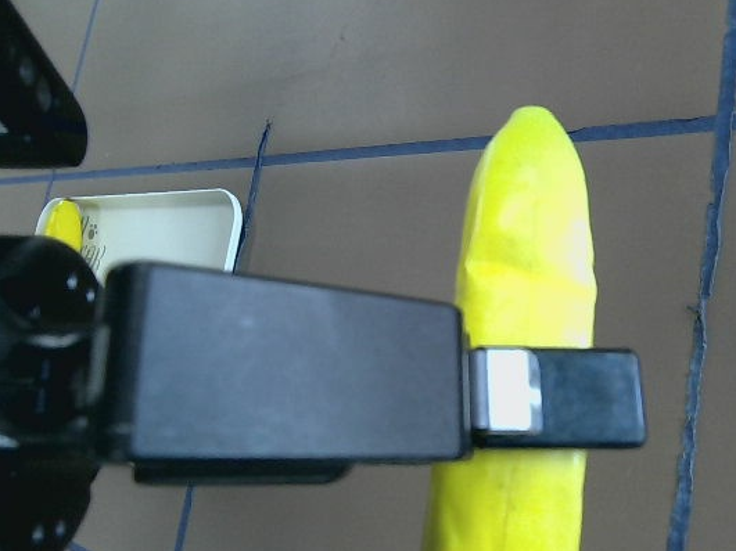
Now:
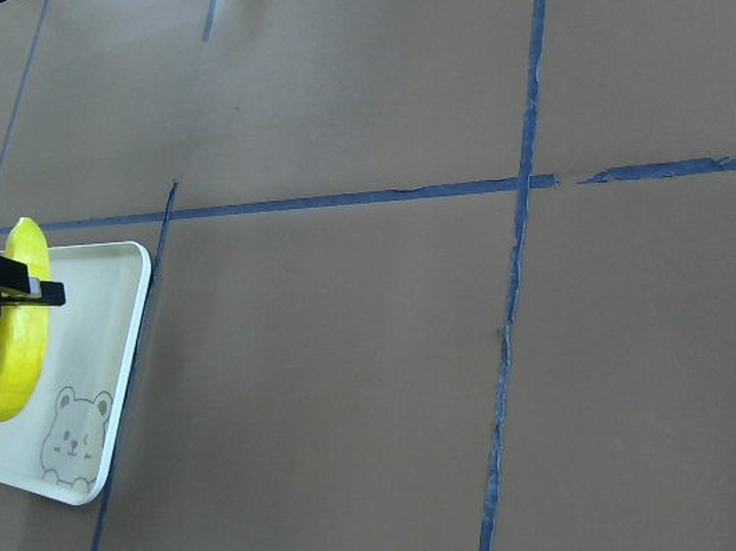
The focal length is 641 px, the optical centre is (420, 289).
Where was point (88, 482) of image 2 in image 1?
hidden
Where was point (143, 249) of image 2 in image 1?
[233, 197]
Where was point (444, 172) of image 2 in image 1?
[611, 110]
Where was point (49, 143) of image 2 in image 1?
[123, 80]
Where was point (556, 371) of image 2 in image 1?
out of view
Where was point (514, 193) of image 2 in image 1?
[711, 135]
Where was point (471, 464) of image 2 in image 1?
[653, 467]
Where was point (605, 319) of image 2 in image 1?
out of view
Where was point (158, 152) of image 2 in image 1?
[247, 90]
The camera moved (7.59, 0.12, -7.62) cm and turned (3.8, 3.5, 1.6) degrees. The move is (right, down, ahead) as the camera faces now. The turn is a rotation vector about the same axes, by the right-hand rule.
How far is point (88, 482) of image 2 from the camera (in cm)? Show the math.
In image 1: hidden, so can't triangulate
Estimated depth ≈ 63.2 cm
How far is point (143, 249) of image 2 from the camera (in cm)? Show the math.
In image 1: (233, 197)
Lens distortion: small
Corrected for the turn = (233, 197) rotated by (-3.8, -3.5, -1.6) degrees = (189, 245)
Parallax in x = 189 - 143 = 46 px
Pixels from centre = 189 - 420 = -231 px
Depth = (focal length · move right - pixels from centre · move ahead) / parallax = (641 · 7.59 - (-231) · (-7.62)) / 46 = (4865.19 - 1760.22) / 46 = 3104.97 / 46 = 67.5 cm
